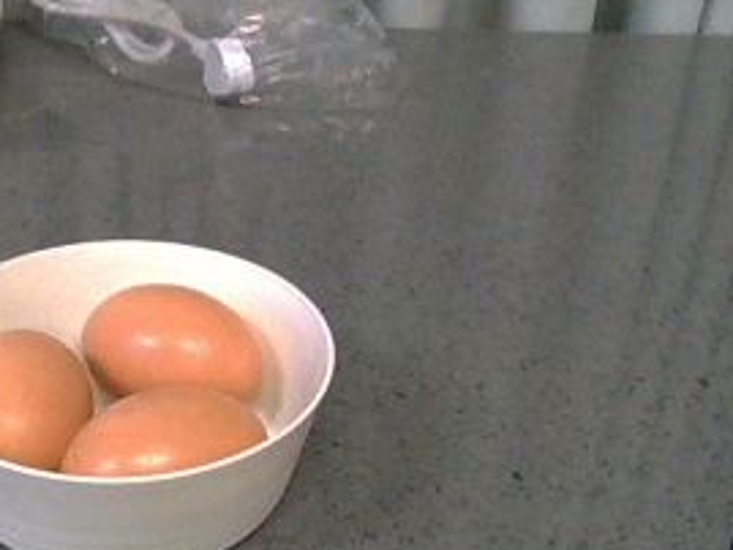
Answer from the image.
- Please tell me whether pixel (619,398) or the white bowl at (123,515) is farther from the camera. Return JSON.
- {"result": "pixel (619,398)"}
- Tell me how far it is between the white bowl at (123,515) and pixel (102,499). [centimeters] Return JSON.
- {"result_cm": 0.8}
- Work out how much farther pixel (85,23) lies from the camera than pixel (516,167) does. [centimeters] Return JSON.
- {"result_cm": 8.4}
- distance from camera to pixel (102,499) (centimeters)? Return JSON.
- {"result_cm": 24.8}
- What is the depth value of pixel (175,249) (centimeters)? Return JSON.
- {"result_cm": 34.3}
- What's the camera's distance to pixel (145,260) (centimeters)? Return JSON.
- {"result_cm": 34.1}
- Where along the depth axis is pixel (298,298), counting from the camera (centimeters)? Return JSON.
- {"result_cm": 32.2}
